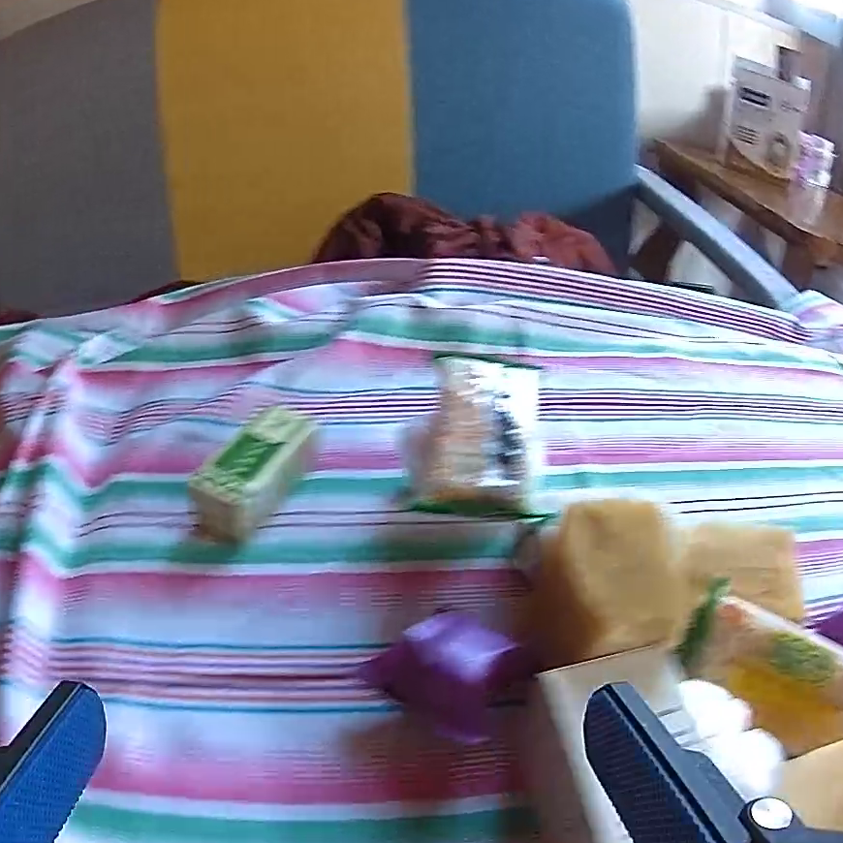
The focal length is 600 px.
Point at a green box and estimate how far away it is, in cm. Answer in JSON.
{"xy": [250, 473], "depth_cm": 28.7}
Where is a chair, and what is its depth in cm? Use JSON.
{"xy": [289, 114], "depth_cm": 74.5}
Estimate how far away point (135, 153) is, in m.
0.776
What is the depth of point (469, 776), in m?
0.210
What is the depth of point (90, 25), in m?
0.657
